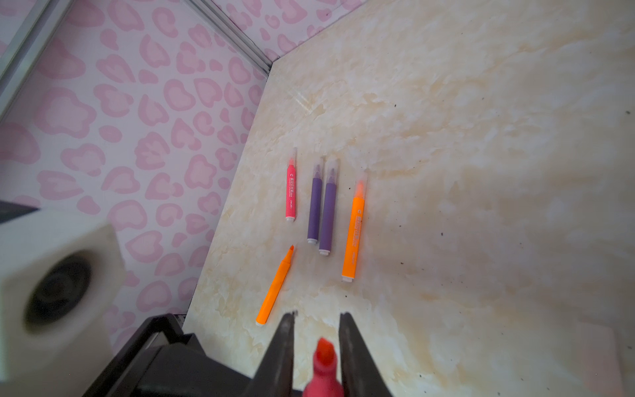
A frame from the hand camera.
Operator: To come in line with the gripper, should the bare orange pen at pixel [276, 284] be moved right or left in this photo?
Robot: right
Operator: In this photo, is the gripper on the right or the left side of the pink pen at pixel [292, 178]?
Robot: right
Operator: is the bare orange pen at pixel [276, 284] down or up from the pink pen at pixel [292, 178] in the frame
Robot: down
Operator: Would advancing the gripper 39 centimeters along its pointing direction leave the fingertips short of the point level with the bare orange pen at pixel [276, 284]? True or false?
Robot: false
